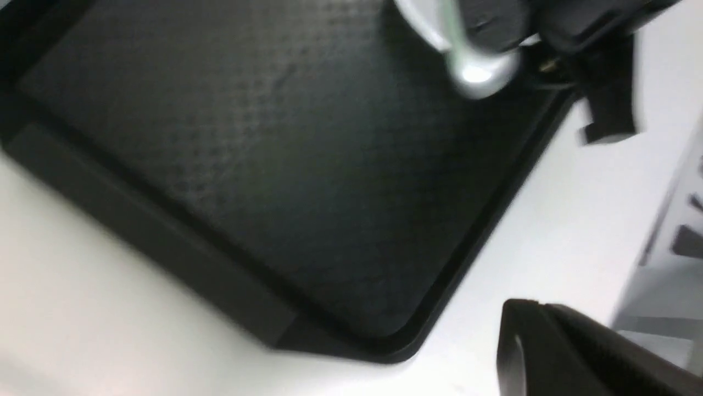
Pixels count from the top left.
Guess how far the spot at x=171, y=96 is from the lens.
29.8 centimeters
distance from camera to the spot at x=134, y=144?
28.7 centimeters
How far into the scene is the spot at x=166, y=234, counting from the camera?
26.5 centimeters
how much behind the spot at x=245, y=287 is the spot at x=413, y=254
4.1 centimeters
Find out if the spot at x=211, y=152 is farther than 45 centimeters from the camera
Write 1 for yes and 0 for no.
0
